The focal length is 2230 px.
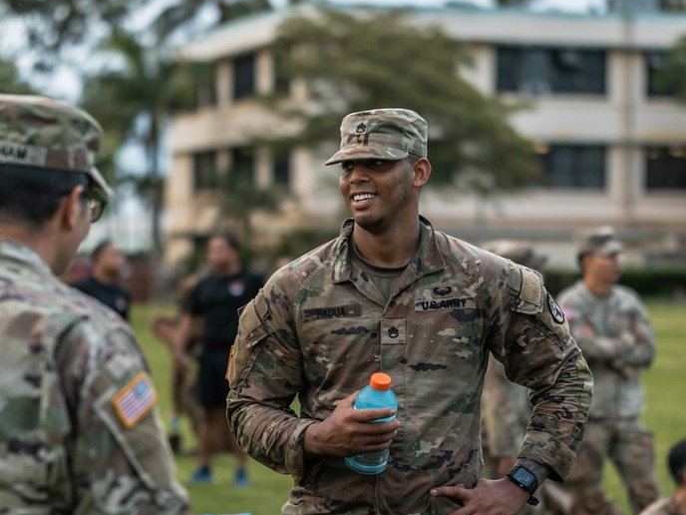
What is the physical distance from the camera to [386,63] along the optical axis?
251 ft

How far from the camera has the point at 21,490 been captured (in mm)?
5369

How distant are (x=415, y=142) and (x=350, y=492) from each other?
1348 millimetres

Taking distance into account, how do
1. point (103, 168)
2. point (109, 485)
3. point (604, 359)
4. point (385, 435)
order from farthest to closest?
point (103, 168) → point (604, 359) → point (385, 435) → point (109, 485)

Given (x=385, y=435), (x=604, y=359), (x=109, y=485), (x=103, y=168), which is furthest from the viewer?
(x=103, y=168)

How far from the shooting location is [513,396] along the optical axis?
1541cm

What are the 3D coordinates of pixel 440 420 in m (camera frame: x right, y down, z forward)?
(0.34, 0.57, 7.84)

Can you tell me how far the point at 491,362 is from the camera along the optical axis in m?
15.6

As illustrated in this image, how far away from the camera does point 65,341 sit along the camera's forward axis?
5.39 meters

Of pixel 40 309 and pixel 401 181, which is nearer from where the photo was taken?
pixel 40 309

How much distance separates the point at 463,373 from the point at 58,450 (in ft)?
9.33

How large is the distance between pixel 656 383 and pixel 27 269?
3340 centimetres

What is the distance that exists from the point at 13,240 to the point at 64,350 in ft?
1.40

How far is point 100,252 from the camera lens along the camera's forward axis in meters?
20.5

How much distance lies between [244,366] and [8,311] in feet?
9.09

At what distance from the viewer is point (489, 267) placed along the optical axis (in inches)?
319

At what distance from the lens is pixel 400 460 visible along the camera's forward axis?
25.5 feet

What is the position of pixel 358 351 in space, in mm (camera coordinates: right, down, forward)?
(55, 335, 7933)

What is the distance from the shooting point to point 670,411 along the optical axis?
1232 inches

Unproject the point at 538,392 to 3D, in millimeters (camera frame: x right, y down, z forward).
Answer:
(721, 497, 8217)

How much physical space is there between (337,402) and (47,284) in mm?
2488

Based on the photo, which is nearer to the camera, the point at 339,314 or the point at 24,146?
the point at 24,146

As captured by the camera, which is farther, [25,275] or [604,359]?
[604,359]
